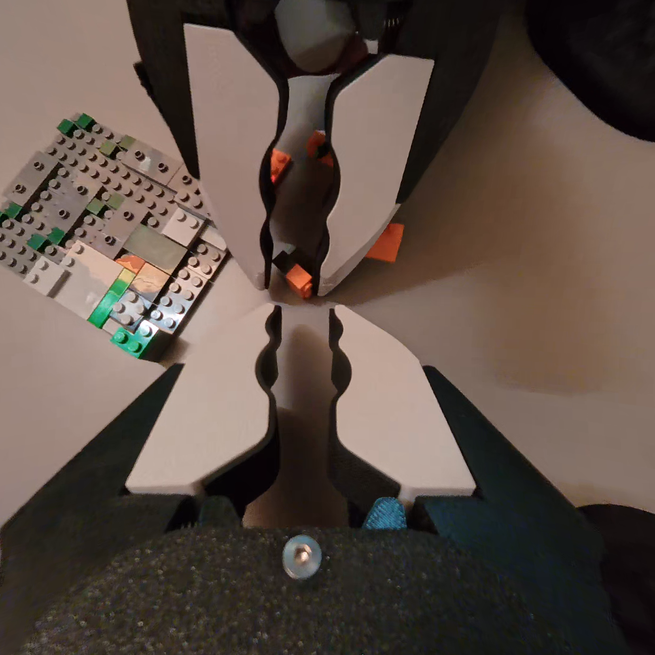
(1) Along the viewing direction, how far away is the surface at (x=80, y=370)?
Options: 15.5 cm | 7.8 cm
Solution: 15.5 cm
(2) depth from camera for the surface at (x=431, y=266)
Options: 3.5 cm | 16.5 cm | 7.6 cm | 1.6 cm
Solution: 16.5 cm
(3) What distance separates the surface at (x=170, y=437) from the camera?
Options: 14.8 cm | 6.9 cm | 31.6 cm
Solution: 6.9 cm
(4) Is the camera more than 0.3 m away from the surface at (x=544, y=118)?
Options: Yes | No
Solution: No
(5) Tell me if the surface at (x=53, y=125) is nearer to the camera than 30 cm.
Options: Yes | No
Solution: Yes
